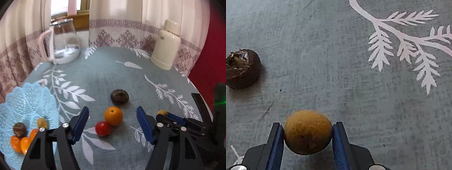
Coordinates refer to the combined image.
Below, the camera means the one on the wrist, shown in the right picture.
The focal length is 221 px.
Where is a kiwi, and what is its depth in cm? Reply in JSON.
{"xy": [308, 132], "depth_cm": 11.1}
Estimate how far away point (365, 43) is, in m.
0.179
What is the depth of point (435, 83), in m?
0.132
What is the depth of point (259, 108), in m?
0.177
